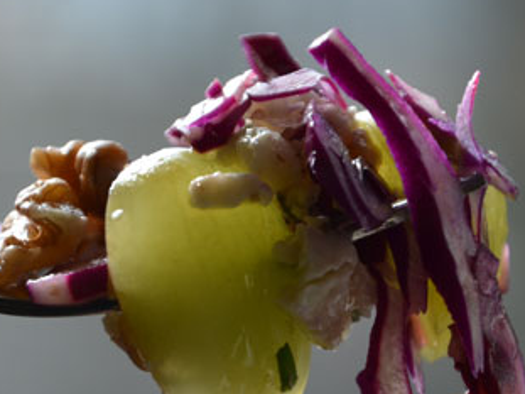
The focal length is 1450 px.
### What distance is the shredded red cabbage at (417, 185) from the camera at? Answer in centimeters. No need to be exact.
~11 centimeters.

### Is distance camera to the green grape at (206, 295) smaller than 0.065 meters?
No.

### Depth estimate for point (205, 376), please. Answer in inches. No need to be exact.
~4 inches.

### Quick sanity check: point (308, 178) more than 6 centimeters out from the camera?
Yes.

